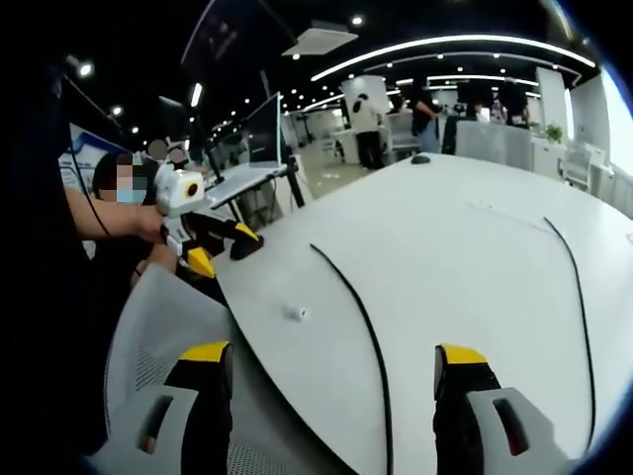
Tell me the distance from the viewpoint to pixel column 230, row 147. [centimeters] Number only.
447.0
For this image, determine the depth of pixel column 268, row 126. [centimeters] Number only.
58.4
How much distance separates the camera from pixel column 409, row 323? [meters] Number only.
0.250
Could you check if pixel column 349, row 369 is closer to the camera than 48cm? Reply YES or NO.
YES
